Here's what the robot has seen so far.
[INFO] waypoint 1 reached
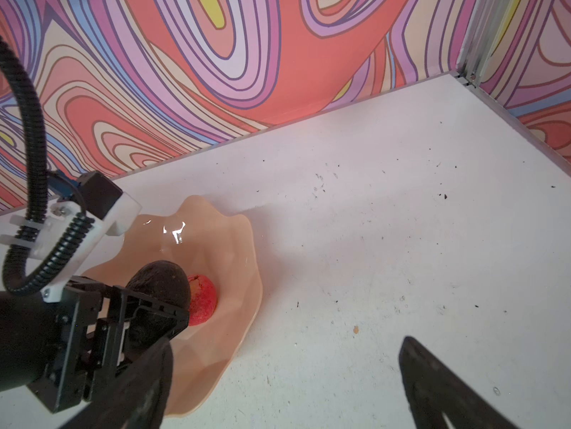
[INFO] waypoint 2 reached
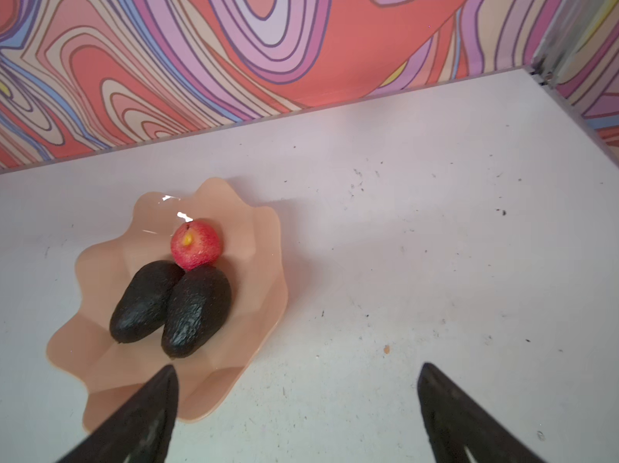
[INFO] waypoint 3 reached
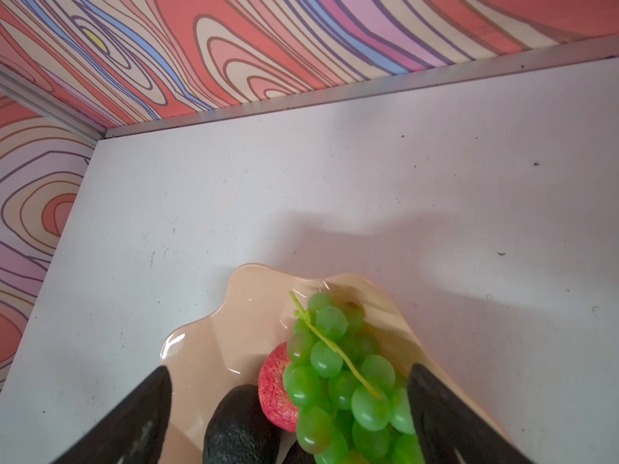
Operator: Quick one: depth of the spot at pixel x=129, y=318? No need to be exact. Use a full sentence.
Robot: The spot at pixel x=129, y=318 is at a depth of 343 mm.
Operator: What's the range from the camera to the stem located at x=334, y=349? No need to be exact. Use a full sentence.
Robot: The stem located at x=334, y=349 appears at a camera distance of 156 mm.
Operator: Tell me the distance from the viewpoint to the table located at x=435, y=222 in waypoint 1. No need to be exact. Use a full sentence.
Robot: The table located at x=435, y=222 in waypoint 1 is at a depth of 319 mm.
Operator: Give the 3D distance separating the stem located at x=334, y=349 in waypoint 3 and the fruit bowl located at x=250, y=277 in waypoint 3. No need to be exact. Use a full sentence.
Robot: In the real scene, the stem located at x=334, y=349 in waypoint 3 and the fruit bowl located at x=250, y=277 in waypoint 3 are separated by 93 mm, point to point.
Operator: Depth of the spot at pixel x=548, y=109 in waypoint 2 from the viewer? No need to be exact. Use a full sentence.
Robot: As far as I can tell, the spot at pixel x=548, y=109 in waypoint 2 is 402 mm from the camera.
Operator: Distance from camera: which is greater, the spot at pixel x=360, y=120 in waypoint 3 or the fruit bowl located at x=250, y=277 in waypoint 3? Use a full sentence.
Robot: As for the spot at pixel x=360, y=120 in waypoint 3 and the fruit bowl located at x=250, y=277 in waypoint 3, the farther away is the spot at pixel x=360, y=120 in waypoint 3.
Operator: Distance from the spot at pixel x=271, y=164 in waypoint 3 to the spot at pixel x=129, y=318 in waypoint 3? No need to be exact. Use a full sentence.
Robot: The segment joining the spot at pixel x=129, y=318 in waypoint 3 and the spot at pixel x=271, y=164 in waypoint 3 has a length of 281 mm.
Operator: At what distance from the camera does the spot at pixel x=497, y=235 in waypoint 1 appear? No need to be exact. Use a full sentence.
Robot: The distance between the lens and the spot at pixel x=497, y=235 in waypoint 1 is 294 mm.
